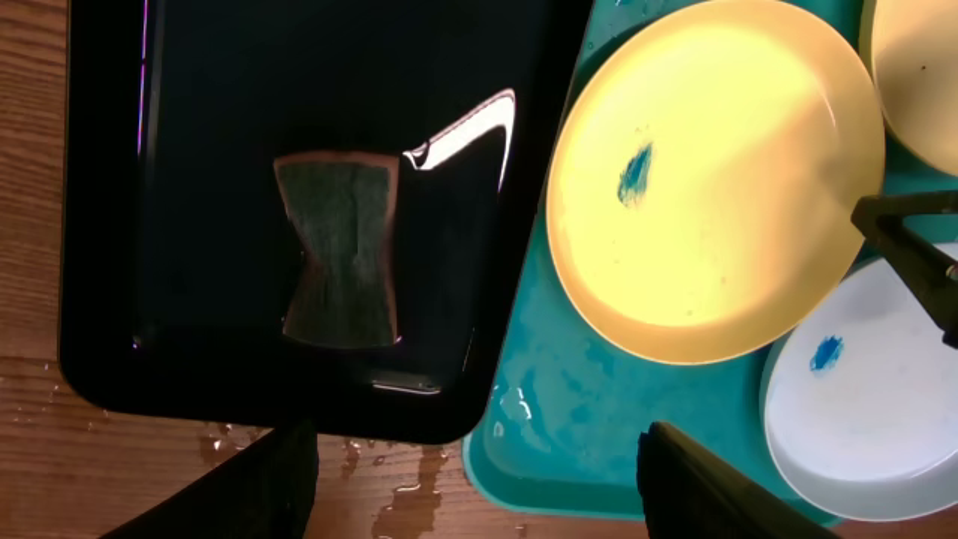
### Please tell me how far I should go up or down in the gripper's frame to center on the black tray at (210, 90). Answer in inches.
The up/down move of the end effector in its own frame that lines it up with the black tray at (210, 90) is 1.9 in up.

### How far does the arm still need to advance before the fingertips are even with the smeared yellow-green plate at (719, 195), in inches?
Along the gripper's pointing direction, the smeared yellow-green plate at (719, 195) lies ahead of the fingertips by 7.3 in.

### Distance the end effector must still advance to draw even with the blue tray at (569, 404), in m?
In the gripper's forward direction, the gap from the tips to the blue tray at (569, 404) measures 0.159 m.

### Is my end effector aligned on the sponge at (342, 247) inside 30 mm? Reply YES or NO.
NO

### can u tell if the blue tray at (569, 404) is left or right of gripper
The side of the gripper that the blue tray at (569, 404) is on is the right.

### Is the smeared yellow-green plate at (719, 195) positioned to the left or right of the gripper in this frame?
Aligning the TCP with the smeared yellow-green plate at (719, 195) requires a shift to the right.

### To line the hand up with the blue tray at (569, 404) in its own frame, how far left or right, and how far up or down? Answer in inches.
To line the gripper up with the blue tray at (569, 404) in its own frame, it should move 2.1 in right and 5.2 in down.

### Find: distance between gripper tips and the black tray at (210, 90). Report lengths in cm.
The separation between the fingertips and the black tray at (210, 90) measures 20.6 cm.

